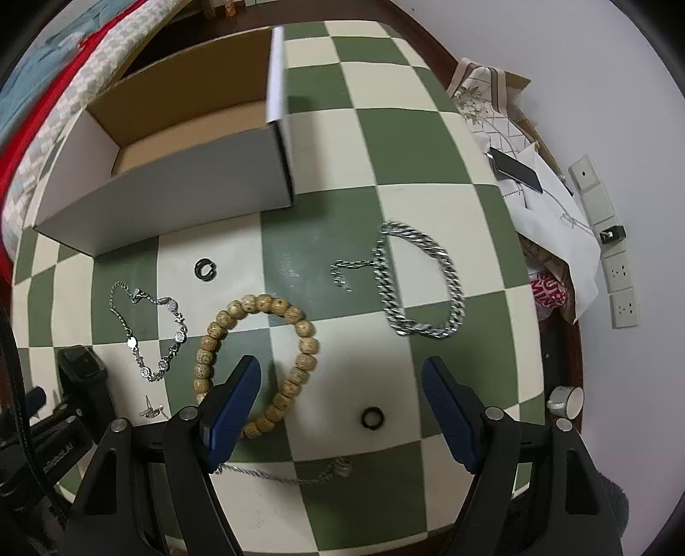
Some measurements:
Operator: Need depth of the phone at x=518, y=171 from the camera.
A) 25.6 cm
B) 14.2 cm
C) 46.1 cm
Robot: C
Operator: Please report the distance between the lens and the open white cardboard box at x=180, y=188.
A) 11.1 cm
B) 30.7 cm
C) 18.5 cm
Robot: A
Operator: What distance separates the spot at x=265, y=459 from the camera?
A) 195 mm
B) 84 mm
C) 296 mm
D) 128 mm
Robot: D
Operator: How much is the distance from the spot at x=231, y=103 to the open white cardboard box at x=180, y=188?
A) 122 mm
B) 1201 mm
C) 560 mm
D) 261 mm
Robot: A
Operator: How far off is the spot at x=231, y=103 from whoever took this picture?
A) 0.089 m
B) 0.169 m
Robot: B
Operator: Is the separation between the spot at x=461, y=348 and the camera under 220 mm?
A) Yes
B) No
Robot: A
